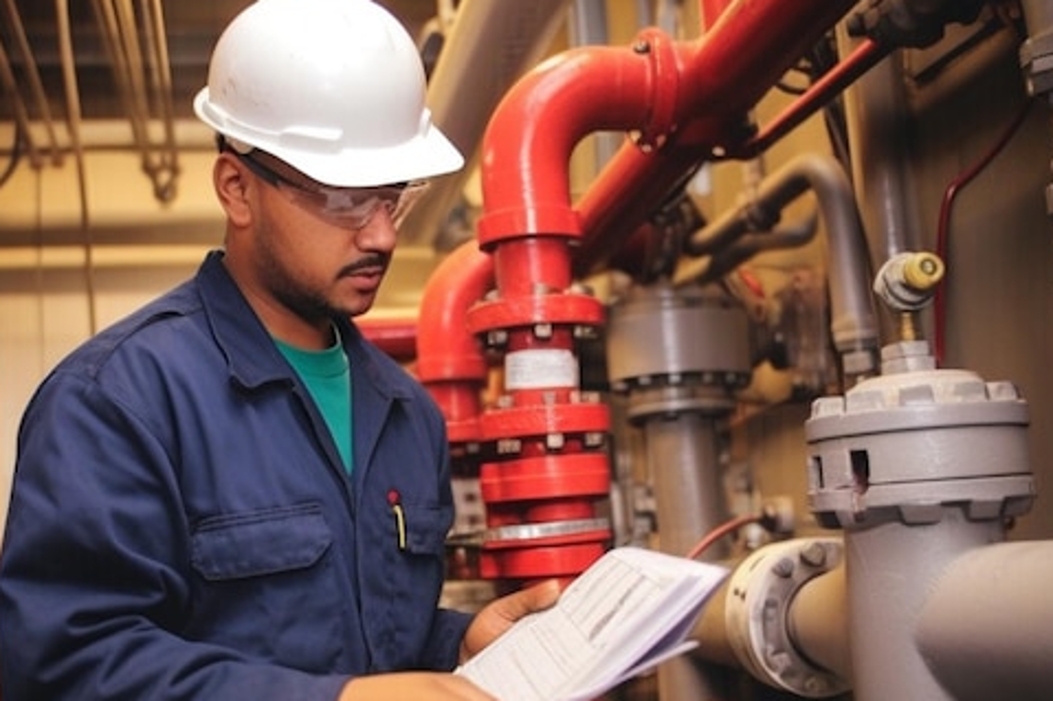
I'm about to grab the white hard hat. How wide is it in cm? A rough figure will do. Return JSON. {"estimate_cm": 20}
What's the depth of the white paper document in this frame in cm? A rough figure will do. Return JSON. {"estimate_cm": 157}
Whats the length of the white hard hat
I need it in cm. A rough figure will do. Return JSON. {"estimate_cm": 30}
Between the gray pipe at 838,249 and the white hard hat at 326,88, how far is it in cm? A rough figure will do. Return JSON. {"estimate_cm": 81}
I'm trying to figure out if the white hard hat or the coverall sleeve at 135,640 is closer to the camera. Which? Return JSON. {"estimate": "coverall sleeve"}
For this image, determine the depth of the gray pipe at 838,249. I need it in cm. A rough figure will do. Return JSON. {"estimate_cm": 237}
